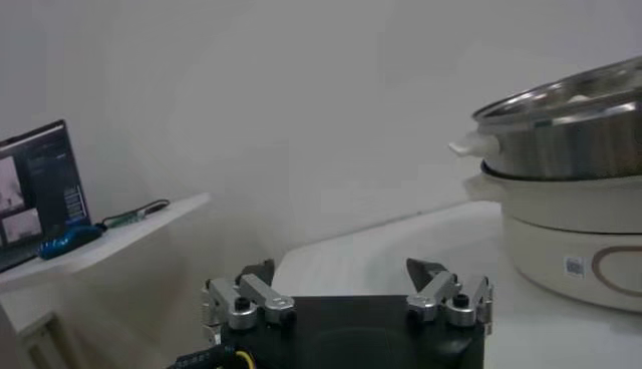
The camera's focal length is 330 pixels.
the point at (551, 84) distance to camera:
49.0 cm.
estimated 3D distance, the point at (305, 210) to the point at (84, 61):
63.6 cm.
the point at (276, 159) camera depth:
78.0 cm.
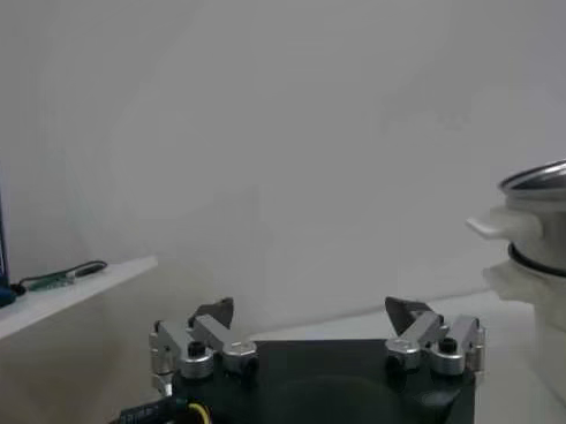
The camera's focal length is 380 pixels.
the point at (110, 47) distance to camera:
74.0 cm.
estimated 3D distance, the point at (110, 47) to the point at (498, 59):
71.1 cm.
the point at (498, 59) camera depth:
62.7 cm.
